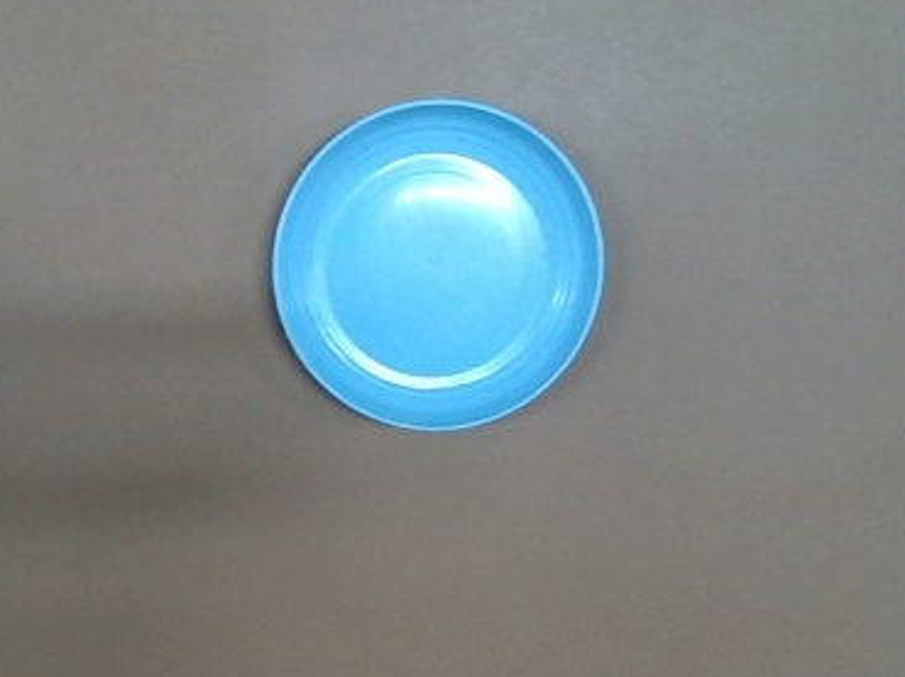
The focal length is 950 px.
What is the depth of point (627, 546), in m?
0.63
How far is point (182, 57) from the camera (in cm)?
55.8
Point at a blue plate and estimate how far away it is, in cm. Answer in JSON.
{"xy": [439, 248], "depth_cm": 58.1}
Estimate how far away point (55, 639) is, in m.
0.65
